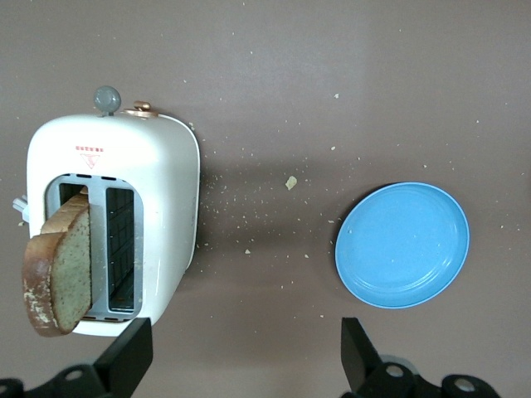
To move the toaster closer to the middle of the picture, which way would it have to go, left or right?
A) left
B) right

B) right

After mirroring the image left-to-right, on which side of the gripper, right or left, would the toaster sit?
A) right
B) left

A) right

